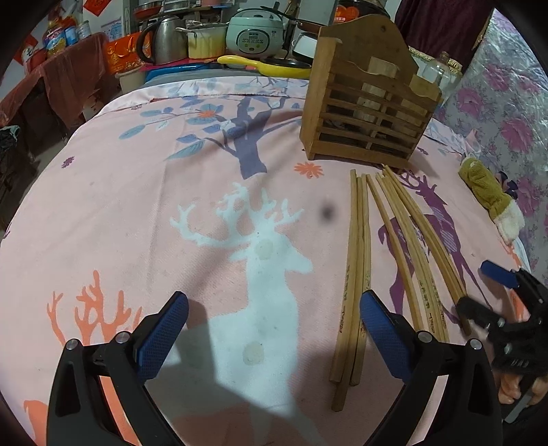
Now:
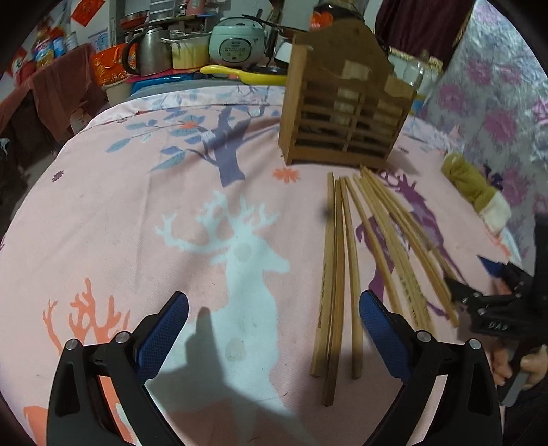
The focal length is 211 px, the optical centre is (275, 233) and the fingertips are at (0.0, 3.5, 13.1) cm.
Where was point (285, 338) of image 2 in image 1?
[305, 342]
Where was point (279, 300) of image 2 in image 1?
[301, 302]
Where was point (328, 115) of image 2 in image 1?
[353, 111]
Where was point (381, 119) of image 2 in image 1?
[405, 118]
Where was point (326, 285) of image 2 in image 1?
[349, 287]
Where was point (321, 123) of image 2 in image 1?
[346, 119]
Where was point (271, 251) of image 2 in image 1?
[294, 249]
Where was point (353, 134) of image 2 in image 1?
[378, 132]
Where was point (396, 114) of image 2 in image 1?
[420, 115]
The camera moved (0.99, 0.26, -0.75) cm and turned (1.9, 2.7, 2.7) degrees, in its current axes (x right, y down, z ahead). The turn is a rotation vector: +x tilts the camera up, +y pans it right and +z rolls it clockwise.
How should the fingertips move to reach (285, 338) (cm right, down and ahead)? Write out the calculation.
Same point in image 1: (305, 342)
Lens distortion: too large to triangulate
Depth by eye ~ 12.0 cm
Right of the camera ~ 0.6 cm
Down from the camera ~ 6.5 cm
Offset = (right, down, depth) - fingertips = (0.6, 6.5, 12.0) - (0.0, 3.5, 13.1) = (0.6, 3.0, -1.1) cm
Would the fingertips close on that exact spot? no
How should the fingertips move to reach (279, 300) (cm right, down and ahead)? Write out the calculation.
Same point in image 1: (301, 302)
Lens distortion: small
Without the rotation = (301, 302) rotated by (-1.9, -2.7, -2.7) degrees = (295, 308)
Disparity in x = 295 - 279 = 16 px
Pixels from centre = 295 - 275 = 20 px
Depth = (focal length * move right - pixels from centre * move ahead) / disparity = (211 * 0.99 - 20 * (-0.75)) / 16 = (208.89 - (-15)) / 16 = 223.89 / 16 = 14.0 cm
Right of the camera ~ 0.3 cm
Down from the camera ~ 4.6 cm
Offset = (right, down, depth) - fingertips = (0.3, 4.6, 14.0) - (0.0, 3.5, 13.1) = (0.3, 1.1, 0.9) cm
Would the fingertips close on that exact spot? maybe
